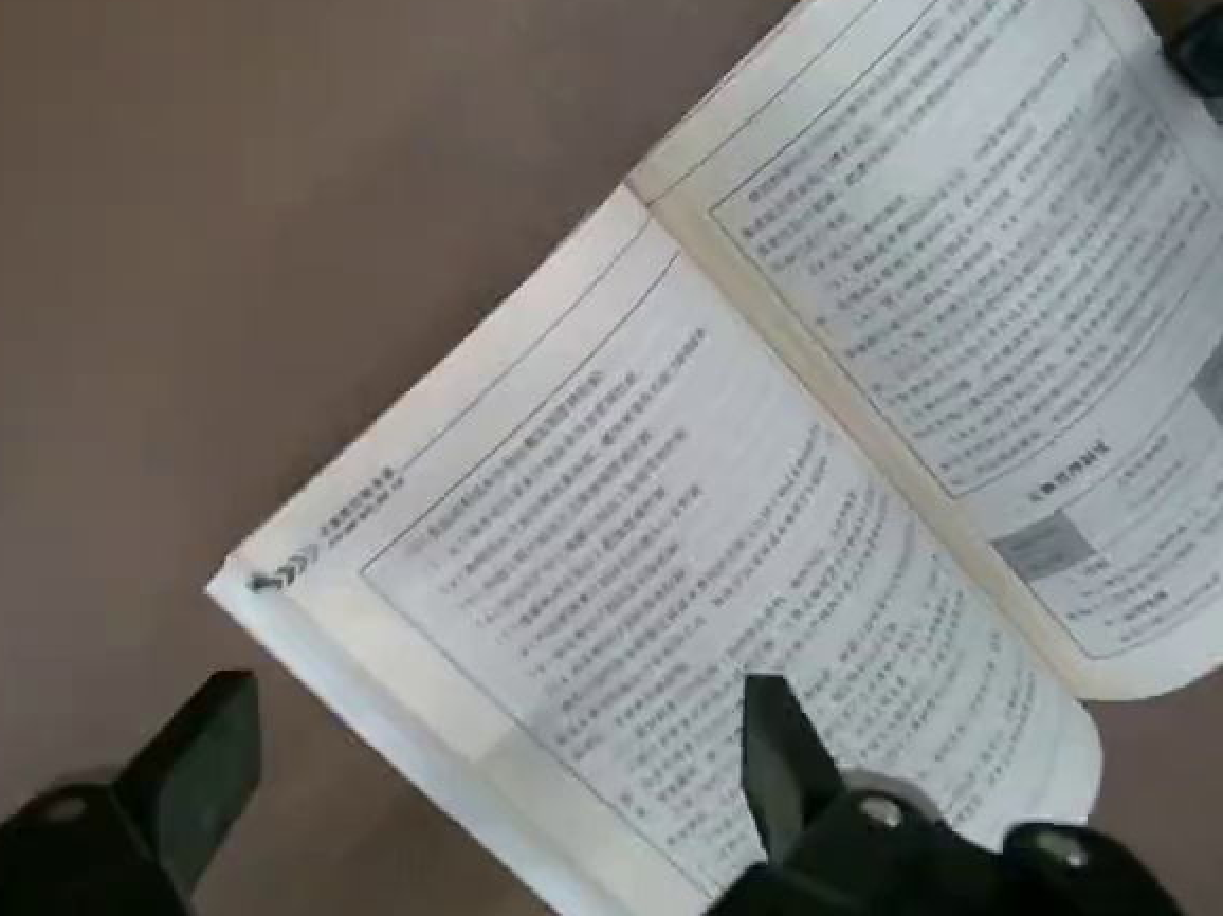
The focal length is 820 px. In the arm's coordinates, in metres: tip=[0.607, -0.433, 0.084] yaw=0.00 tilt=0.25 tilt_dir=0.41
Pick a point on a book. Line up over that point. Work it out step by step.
Book: pixel (849, 413)
Where the gripper would land: (473, 614)
Error right in the image ≈ 0.115 m
Error up in the image ≈ 0.050 m
Image right, in the arm's axes = (cos(yaw), sin(yaw)) = (cos(0.00), sin(0.00)) = (1.000, 0.000)
Image up, in the arm's axes = (-sin(yaw), cos(yaw)) = (0.000, 1.000)
Move = error right × image right + error up × image up = 0.115 × (1.000, 0.000) + 0.050 × (0.000, 1.000) = (0.115, 0.050) m
Goal = tip + move = (0.607, -0.433) + (0.115, 0.050) = (0.722, -0.383) m
Distance to move = √(0.115² + 0.050²) = 0.125 m
Lined up already (within 0.02 m)? 0.125 ≥ 0.02, so no
